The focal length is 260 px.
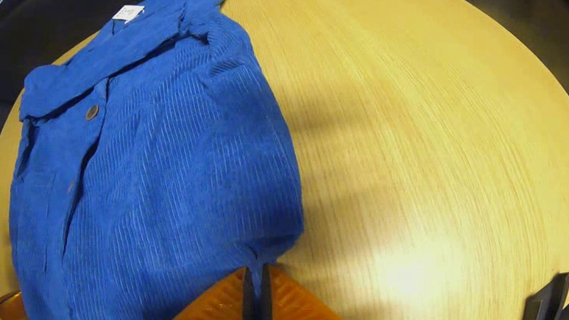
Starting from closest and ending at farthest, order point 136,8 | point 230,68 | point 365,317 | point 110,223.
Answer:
point 365,317 → point 110,223 → point 230,68 → point 136,8

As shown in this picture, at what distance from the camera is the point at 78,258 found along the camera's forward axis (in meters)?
0.136

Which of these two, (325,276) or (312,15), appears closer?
(325,276)

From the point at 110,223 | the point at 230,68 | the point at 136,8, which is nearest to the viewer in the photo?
the point at 110,223

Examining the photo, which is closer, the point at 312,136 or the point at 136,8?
the point at 312,136

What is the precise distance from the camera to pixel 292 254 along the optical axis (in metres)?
0.142

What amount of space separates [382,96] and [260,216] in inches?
5.44

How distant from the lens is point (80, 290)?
4.75 inches

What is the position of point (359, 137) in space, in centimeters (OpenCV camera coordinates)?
(5.3, -1.8, 16.9)

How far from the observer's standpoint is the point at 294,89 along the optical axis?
0.195 meters

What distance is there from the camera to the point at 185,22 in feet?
0.863

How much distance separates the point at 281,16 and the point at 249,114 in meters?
0.175

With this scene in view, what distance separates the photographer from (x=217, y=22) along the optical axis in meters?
0.240

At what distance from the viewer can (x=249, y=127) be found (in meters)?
0.172

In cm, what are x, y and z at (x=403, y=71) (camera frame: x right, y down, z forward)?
(10.8, -9.0, 19.2)

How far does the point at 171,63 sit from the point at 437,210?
0.924 ft

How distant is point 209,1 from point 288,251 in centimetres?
37.0

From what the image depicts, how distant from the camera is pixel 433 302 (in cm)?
11.3

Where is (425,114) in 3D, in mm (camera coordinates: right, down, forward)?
(112, -42, 171)

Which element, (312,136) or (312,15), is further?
(312,15)

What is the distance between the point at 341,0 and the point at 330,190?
0.285 m

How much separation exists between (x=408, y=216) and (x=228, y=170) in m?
0.120

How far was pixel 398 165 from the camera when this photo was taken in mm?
157
